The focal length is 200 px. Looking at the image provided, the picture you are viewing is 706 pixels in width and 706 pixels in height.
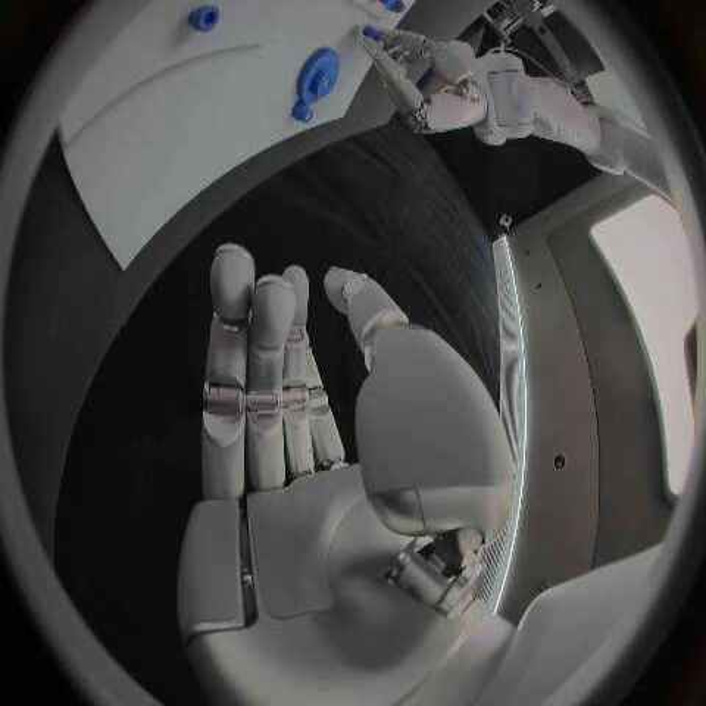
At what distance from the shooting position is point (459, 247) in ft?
4.911

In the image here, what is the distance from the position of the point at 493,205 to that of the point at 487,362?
191.4 centimetres

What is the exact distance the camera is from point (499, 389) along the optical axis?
1.488 m

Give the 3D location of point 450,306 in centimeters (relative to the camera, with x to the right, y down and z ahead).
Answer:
(68.3, -24.2, 119.2)

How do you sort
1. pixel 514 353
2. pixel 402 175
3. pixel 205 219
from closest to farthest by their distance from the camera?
pixel 205 219 < pixel 402 175 < pixel 514 353

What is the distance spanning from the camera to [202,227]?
0.187 meters

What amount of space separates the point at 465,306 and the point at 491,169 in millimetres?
1754

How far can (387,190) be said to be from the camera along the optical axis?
1.059m

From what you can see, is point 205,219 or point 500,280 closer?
point 205,219

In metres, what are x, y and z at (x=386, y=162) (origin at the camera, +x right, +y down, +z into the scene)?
(0.270, -1.067, 1.130)

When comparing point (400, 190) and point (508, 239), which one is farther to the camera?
point (508, 239)

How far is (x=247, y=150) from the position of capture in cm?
16.1

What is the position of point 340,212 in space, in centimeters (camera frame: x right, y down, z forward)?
(-3.2, -51.4, 82.2)

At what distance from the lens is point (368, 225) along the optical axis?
2.975ft

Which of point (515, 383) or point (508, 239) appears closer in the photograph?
point (515, 383)

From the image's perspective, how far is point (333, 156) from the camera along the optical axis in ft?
2.849

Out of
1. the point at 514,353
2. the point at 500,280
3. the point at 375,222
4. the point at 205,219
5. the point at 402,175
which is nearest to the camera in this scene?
the point at 205,219

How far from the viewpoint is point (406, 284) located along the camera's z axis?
976 millimetres

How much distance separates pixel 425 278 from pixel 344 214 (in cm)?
56.3

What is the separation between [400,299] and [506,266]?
2.205m

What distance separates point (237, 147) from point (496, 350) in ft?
6.968

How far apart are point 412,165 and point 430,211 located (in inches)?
16.02

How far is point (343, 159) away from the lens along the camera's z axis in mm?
907
